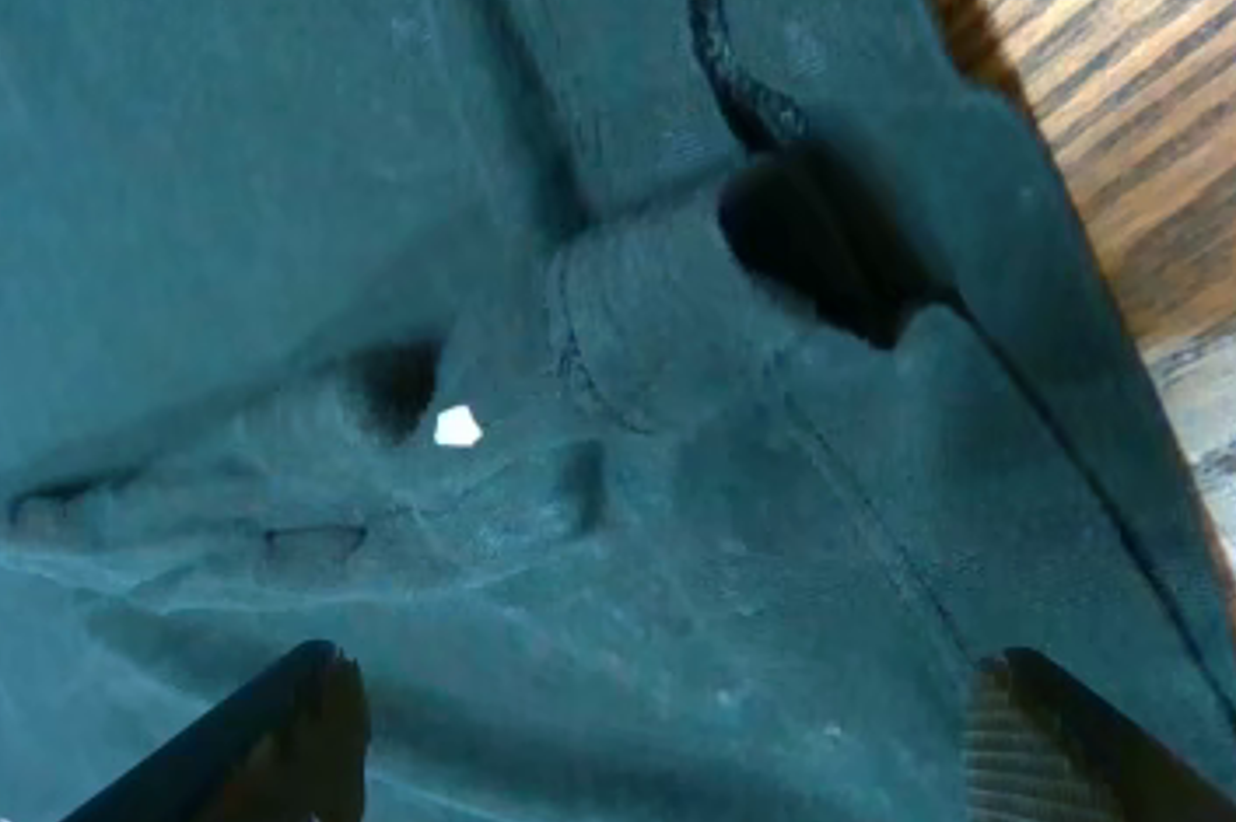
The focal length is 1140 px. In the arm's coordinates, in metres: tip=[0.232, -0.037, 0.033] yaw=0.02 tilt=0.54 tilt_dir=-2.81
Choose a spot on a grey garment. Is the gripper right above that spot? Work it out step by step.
Grey garment: at (257, 61)
Going straight down, the gripper lands at: (846, 430)
Gap right in the image ≈ -0.090 m
Gap up in the image ≈ 0.023 m
Image right, in the arm's axes = (cos(yaw), sin(yaw)) = (cos(0.02), sin(0.02)) = (1.000, 0.020)
Image up, in the arm's axes = (-sin(yaw), cos(yaw)) = (-0.020, 1.000)
Move = gap right * image right + gap up * image up = -0.090 * (1.000, 0.020) + 0.023 * (-0.020, 1.000) = (-0.090, 0.021) m
New position = tip + move = (0.232, -0.037) + (-0.090, 0.021) = (0.142, -0.016) m
Distance to move = sqrt((-0.090)^2 + 0.021^2) = 0.092 m
Lined up (within 0.02 m)? 0.092 >= 0.02, so no
